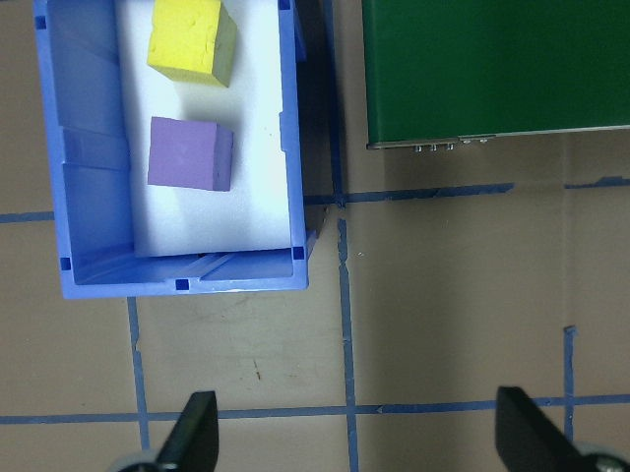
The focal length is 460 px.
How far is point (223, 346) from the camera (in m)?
0.52
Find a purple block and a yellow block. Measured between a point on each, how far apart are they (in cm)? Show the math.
Purple block: at (190, 151), depth ≈ 40.6 cm
Yellow block: at (190, 41), depth ≈ 39.3 cm
Gap in the image plane ≈ 9.3 cm
Depth gap = 40.6 - 39.3 = 1.3 cm
Total distance = sqrt(gap in the image plane^2 + depth gap^2) = sqrt(9.3^2 + 1.3^2) = 9.4 cm
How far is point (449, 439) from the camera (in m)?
0.52
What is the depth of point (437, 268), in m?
0.50
